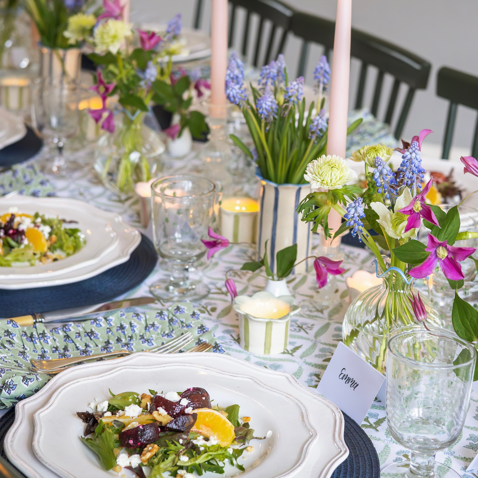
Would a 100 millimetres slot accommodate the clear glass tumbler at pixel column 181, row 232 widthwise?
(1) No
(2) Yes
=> (2) Yes
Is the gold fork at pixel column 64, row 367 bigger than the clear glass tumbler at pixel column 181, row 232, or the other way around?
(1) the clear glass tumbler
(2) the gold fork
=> (2) the gold fork
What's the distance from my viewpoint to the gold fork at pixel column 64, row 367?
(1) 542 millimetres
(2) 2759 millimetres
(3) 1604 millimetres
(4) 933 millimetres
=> (4) 933 millimetres
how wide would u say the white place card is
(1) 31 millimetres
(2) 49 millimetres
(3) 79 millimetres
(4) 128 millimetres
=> (3) 79 millimetres
